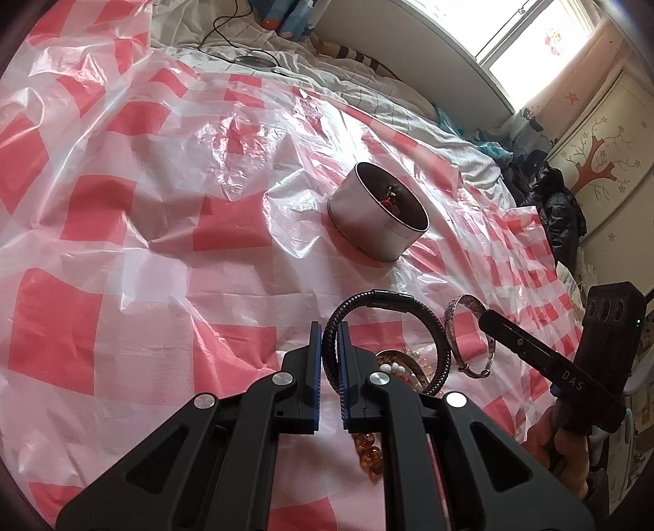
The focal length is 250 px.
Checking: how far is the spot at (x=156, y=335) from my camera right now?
About 102 mm.
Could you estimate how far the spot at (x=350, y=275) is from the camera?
About 200 mm.
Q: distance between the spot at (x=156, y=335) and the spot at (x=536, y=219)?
About 1016 mm.
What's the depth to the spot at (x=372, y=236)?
About 221 mm.
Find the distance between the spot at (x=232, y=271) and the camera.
About 158 mm.
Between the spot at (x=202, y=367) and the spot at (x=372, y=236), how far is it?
About 172 mm.
